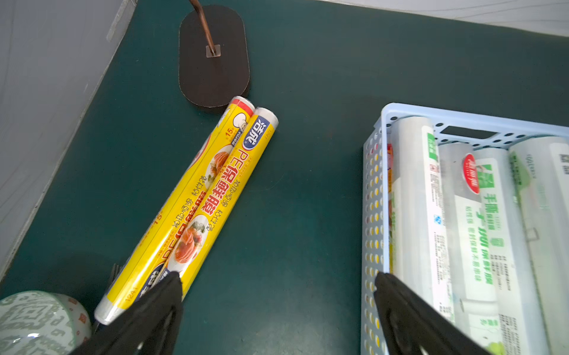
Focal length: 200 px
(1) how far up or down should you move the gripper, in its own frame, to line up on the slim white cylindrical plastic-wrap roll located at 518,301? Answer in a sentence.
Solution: Measured in the wrist cam image, the slim white cylindrical plastic-wrap roll located at 518,301's vertical distance from the end effector's aim line is 128 mm down.
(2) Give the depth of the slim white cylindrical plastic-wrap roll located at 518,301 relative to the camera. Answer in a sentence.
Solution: Seen from the camera, the slim white cylindrical plastic-wrap roll located at 518,301 lies at a depth of 217 mm.
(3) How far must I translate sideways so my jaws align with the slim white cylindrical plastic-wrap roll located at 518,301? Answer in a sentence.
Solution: Compared with the fingertips, the slim white cylindrical plastic-wrap roll located at 518,301 sits off to the side by 258 mm right.
